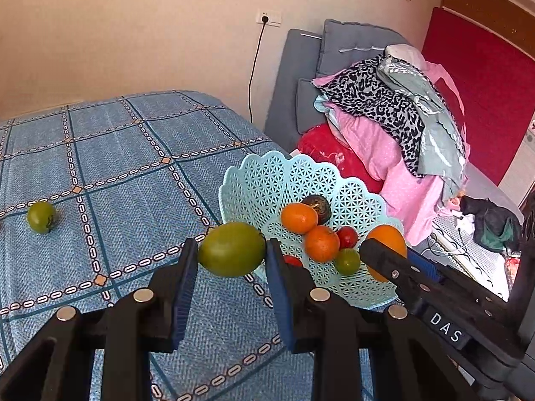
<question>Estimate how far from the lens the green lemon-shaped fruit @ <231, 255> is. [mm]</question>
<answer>Maybe 112 mm.</answer>
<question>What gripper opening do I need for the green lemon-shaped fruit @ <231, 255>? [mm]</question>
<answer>31 mm wide.</answer>
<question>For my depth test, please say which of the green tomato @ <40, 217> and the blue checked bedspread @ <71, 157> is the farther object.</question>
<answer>I think the blue checked bedspread.</answer>
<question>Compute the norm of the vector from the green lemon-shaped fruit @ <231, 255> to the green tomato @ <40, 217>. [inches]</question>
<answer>Around 8.9 in, point to point.</answer>
